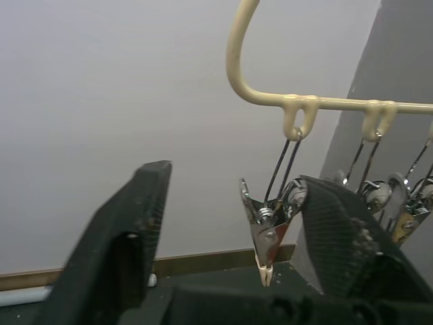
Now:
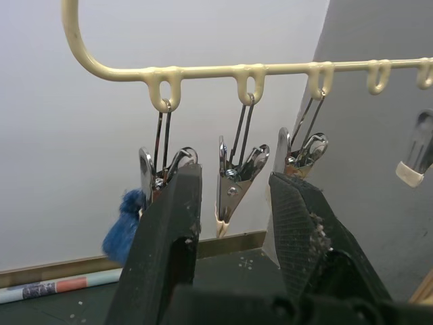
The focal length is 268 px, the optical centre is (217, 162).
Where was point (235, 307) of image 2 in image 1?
on the gripper
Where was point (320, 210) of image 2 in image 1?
on the gripper
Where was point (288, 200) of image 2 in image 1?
on the gripper
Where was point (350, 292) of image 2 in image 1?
on the gripper
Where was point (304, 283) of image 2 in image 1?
on the gripper
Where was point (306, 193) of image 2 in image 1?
on the gripper
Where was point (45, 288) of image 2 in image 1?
hidden
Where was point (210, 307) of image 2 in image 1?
on the gripper
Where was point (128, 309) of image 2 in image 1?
on the gripper
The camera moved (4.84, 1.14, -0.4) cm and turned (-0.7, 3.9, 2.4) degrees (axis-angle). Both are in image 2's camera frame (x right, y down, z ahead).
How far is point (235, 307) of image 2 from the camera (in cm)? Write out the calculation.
Same point in image 1: it moves with the camera, so can't triangulate
Depth ≈ 4.6 cm
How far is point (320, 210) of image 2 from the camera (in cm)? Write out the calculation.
Same point in image 1: it moves with the camera, so can't triangulate
Depth ≈ 7.4 cm
